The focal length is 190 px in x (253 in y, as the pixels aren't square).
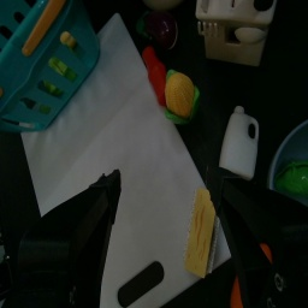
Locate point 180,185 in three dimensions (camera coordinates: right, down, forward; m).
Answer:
(0.037, 0.037, 0.285)

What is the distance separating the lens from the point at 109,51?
36.1cm

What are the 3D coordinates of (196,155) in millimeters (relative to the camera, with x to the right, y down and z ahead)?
(64, 3, 288)

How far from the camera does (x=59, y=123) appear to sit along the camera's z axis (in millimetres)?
371

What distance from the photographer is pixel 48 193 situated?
1.174 feet

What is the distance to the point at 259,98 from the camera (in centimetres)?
27.5

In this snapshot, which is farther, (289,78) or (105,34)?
(105,34)

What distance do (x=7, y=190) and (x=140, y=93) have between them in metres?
0.318

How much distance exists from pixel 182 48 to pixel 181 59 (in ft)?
0.050

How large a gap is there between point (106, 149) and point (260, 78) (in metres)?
0.260

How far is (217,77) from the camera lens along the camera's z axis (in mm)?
299

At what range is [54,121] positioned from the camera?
374 mm

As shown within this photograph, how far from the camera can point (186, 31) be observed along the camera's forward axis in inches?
12.93

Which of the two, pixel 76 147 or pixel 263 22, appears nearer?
pixel 263 22

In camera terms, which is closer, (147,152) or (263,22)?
(263,22)

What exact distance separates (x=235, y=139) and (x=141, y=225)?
168mm

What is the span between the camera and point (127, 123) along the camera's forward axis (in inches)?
12.89

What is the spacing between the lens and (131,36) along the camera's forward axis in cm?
35.2

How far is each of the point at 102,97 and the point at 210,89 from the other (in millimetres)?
193

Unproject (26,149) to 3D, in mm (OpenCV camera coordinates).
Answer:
(-266, -5, 390)

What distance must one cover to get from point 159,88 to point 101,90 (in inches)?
4.99
